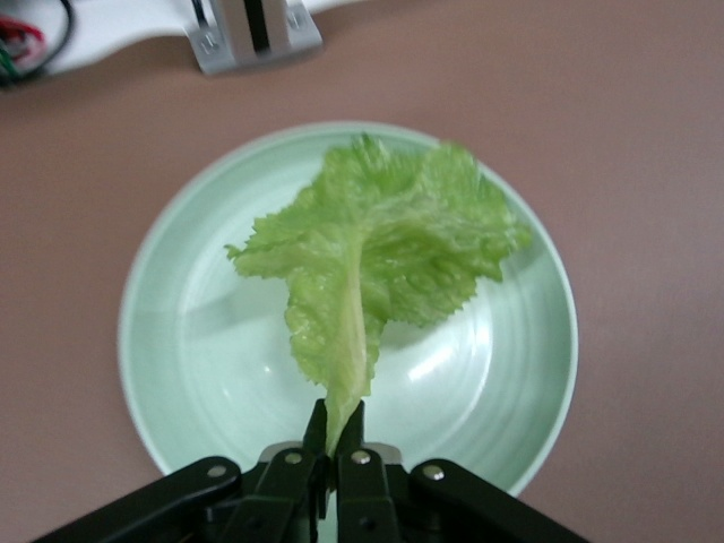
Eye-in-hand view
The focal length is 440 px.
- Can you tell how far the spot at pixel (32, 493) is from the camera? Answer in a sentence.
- The spot at pixel (32, 493) is at a depth of 18cm.
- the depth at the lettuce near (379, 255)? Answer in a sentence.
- Relative to the camera, the lettuce near (379, 255) sits at a depth of 16cm.
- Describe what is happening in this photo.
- A black gripper is holding a leaf of lettuce by its stem above a pale green plate. The plate sits on a brown surface, with a metal bracket and some dark cable visible at the top edge.
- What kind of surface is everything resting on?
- It is a plain, smooth brown surface.
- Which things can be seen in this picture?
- A lettuce leaf, a pale green plate, a black gripper, a metal bracket and part of a dark cable are in view.
